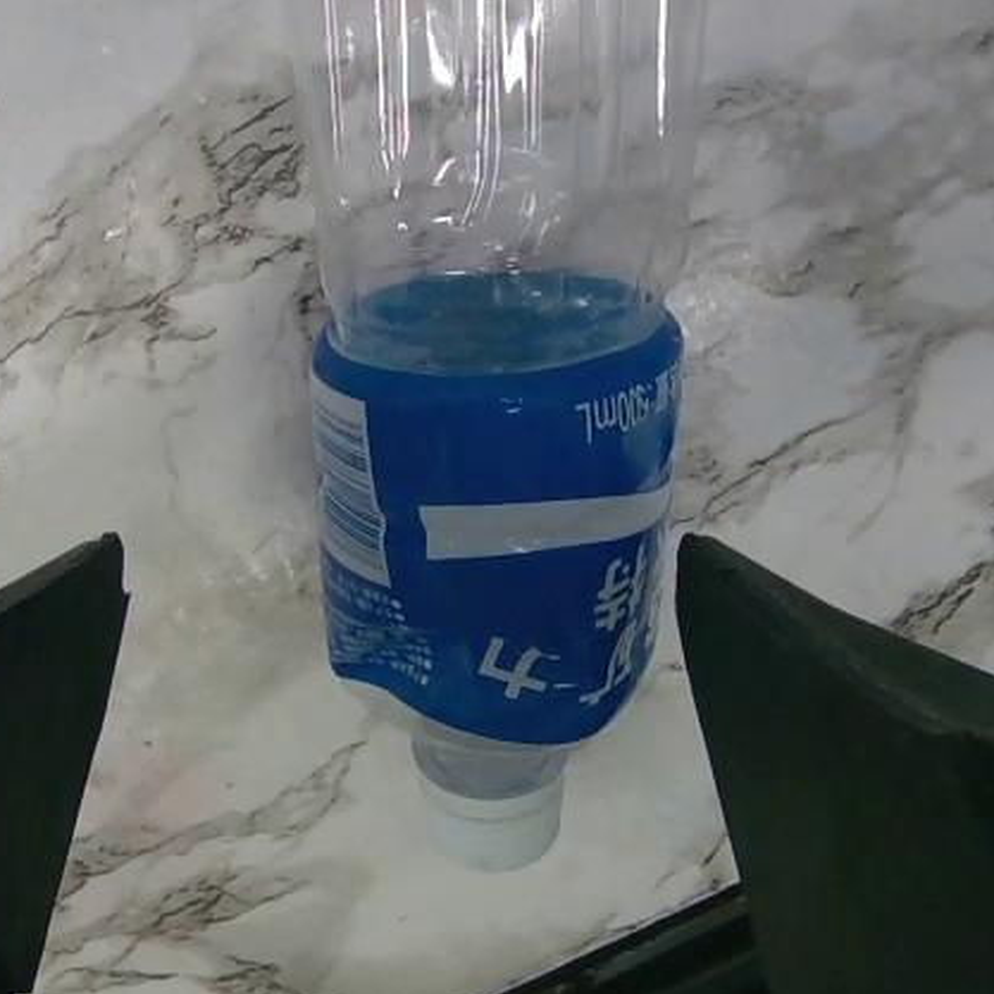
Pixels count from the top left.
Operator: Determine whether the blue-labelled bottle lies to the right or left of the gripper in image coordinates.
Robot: right
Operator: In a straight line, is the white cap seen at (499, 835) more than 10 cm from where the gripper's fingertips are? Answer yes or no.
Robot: no
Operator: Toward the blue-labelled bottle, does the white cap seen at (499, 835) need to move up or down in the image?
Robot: up
